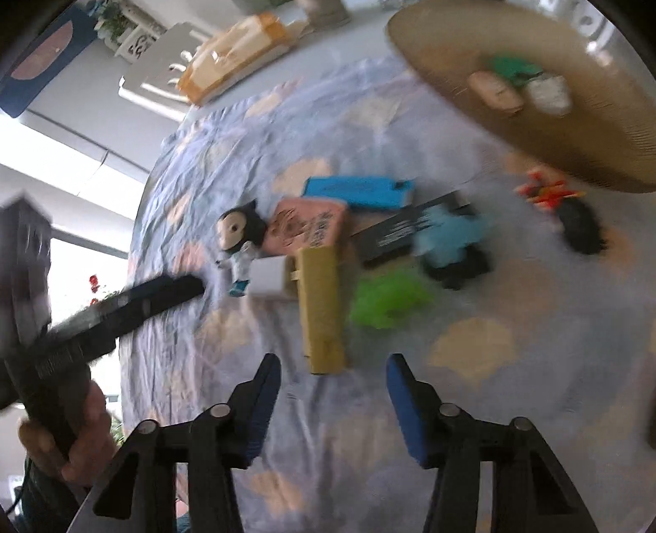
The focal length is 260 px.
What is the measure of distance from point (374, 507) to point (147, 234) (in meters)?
0.40

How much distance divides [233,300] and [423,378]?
0.513ft

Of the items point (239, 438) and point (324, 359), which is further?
point (324, 359)

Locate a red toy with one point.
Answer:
(545, 190)

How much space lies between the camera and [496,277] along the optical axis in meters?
0.14

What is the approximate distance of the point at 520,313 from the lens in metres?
0.12

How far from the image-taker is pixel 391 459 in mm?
127

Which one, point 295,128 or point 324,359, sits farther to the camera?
point 295,128

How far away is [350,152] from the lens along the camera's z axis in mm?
198

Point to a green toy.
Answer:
(384, 298)

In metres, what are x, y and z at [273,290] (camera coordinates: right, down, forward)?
(-0.034, 0.015, 0.162)

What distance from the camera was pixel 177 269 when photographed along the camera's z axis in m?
0.24

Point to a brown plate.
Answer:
(587, 134)

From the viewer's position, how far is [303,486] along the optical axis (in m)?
0.14

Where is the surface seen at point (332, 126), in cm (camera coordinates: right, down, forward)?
(0.4, -12.9, 21.4)

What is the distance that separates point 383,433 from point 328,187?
0.17 meters

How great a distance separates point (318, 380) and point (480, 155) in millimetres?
200

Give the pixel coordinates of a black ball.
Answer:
(580,229)

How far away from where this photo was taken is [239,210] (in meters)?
0.18

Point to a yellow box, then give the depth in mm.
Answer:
[321, 304], 148 mm

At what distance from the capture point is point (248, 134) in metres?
0.26

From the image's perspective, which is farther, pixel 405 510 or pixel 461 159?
pixel 461 159
